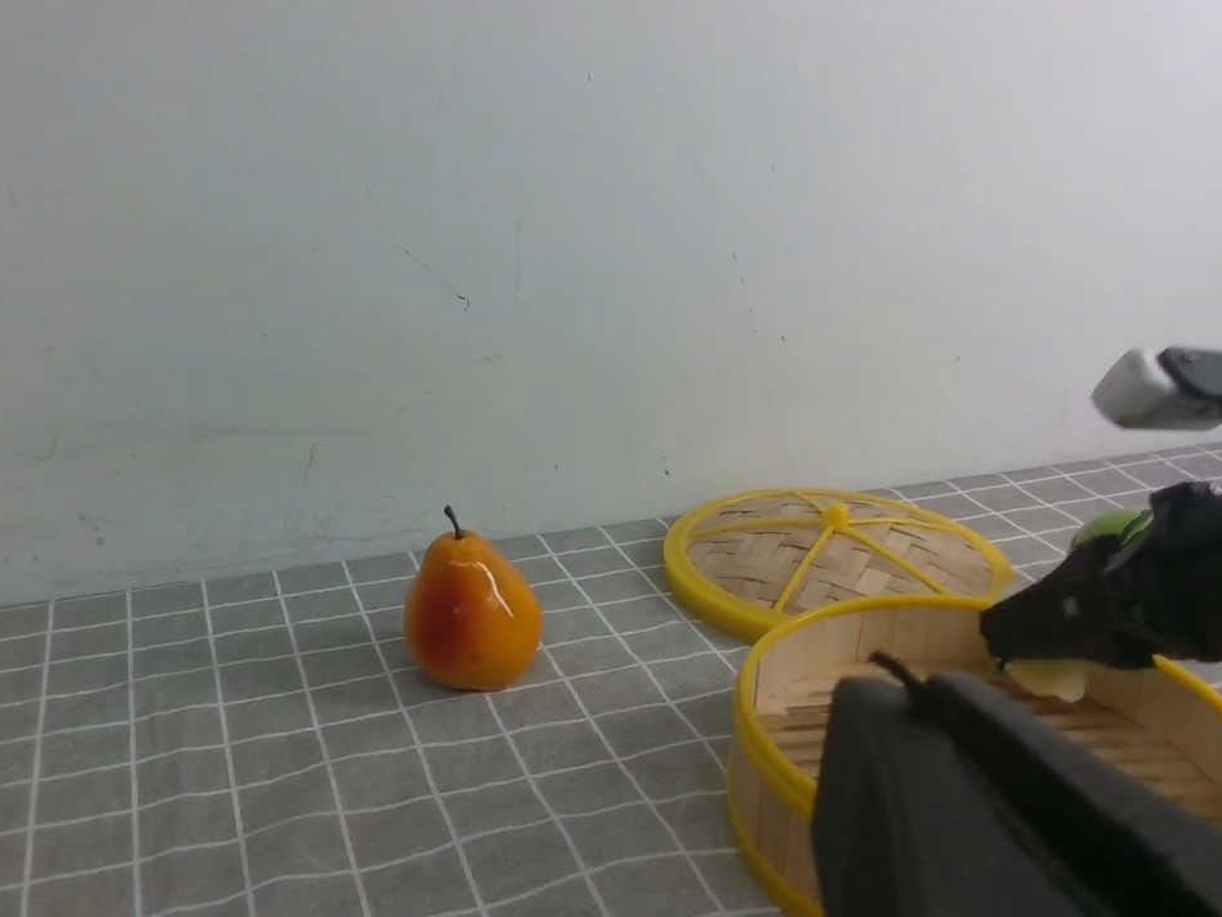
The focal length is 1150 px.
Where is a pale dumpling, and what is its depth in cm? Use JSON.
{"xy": [1044, 678], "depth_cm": 48.2}
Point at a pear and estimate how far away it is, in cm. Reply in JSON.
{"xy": [471, 619], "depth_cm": 61.2}
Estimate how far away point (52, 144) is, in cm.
63.4
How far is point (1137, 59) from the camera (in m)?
0.799
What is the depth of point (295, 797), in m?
0.567
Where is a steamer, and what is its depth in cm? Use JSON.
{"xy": [768, 814], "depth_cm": 47.6}
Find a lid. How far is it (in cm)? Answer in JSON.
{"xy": [834, 561], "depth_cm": 74.1}
